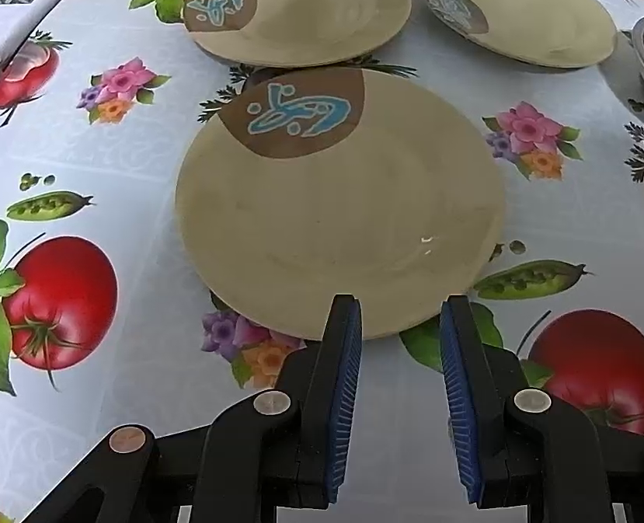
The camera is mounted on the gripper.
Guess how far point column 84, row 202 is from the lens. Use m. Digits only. 0.224
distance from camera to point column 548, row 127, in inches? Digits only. 9.5
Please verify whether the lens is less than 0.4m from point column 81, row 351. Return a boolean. true
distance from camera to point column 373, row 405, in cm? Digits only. 17.9
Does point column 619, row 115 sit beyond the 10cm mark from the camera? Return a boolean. true
